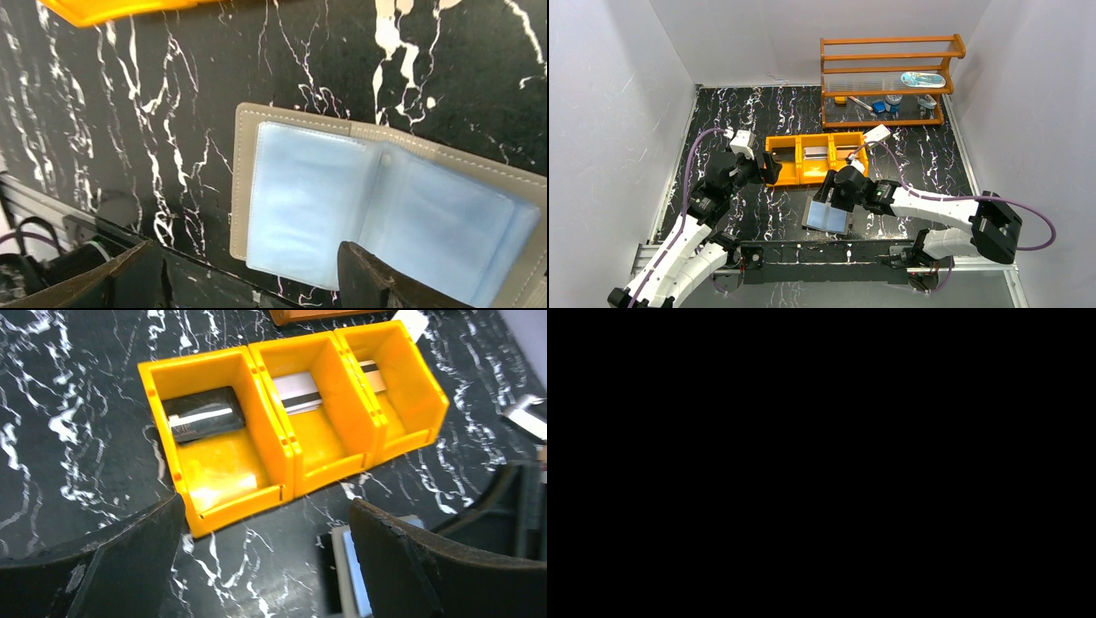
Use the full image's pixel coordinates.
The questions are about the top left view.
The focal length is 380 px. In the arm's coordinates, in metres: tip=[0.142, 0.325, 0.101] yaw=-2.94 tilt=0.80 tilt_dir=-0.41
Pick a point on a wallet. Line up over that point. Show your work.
Wallet: pixel (387, 214)
Going straight down, the gripper lands at: (337, 193)
Error right in the image: about 0.025 m
Error up in the image: about -0.007 m
Image right, in the arm's axes = (cos(yaw), sin(yaw)) = (cos(-2.94), sin(-2.94)) = (-0.980, -0.200)
Image up, in the arm's axes = (-sin(yaw), cos(yaw)) = (0.200, -0.980)
Move = error right * image right + error up * image up = 0.025 * (-0.980, -0.200) + (-0.007) * (0.200, -0.980) = (-0.026, 0.002) m
Goal = tip + move = (0.142, 0.325) + (-0.026, 0.002) = (0.116, 0.327) m
Length of the move = sqrt((-0.026)^2 + 0.002^2) = 0.026 m
Lined up to begin with (within 0.02 m)? 0.026 >= 0.02, so no
